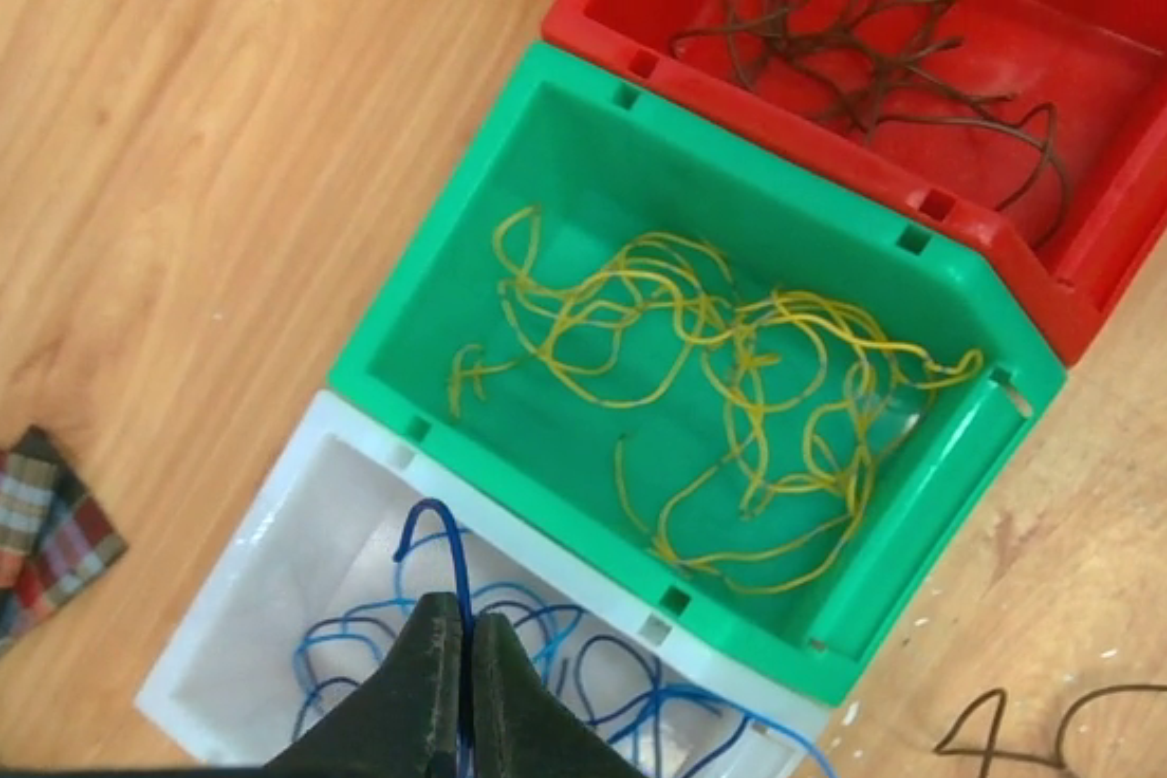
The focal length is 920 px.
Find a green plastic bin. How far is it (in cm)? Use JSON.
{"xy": [590, 151], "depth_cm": 29.4}
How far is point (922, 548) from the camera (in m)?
0.27
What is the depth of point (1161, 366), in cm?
28.3
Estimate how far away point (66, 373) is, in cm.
40.4
